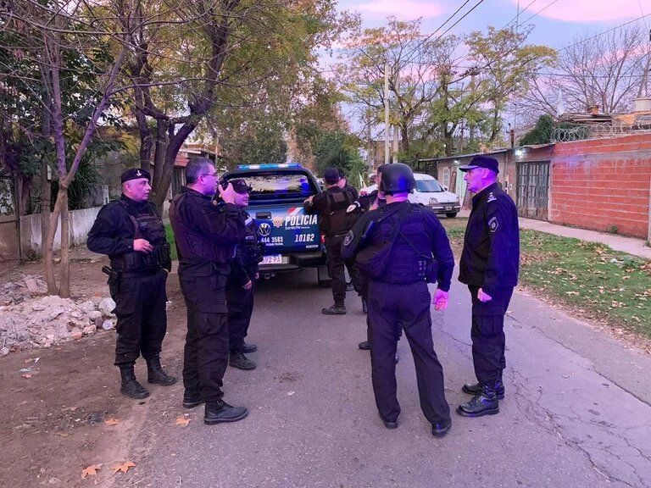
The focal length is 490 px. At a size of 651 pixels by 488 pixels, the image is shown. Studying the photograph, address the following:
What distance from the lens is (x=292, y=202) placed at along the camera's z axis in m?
7.12

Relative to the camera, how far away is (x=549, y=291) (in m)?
7.23

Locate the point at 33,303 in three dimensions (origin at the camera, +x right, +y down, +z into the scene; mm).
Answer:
(-3600, 737, 6047)

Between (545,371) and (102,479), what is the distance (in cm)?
361

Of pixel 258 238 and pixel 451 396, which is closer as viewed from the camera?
pixel 451 396

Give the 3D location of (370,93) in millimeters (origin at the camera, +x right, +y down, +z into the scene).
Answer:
(2815, -9341, 30453)

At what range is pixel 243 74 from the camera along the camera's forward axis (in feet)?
35.7

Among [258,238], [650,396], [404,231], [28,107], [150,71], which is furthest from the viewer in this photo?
[150,71]

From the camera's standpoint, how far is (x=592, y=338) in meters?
5.24

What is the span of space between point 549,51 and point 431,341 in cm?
2880

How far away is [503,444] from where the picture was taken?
319 centimetres

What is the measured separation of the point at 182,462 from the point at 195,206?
1.66 metres

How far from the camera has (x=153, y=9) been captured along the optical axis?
8.39 meters

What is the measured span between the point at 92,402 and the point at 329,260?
3.18m

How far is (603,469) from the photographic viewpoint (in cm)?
290

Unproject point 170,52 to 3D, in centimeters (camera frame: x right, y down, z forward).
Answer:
(-302, -373, 956)

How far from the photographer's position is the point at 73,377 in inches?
175

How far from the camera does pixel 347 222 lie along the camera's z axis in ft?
19.7

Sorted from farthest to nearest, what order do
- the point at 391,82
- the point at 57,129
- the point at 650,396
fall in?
the point at 391,82, the point at 57,129, the point at 650,396

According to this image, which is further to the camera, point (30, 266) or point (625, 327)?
point (30, 266)

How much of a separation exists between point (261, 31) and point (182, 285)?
25.4 feet

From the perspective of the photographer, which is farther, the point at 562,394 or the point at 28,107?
the point at 28,107

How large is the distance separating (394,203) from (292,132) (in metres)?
27.3
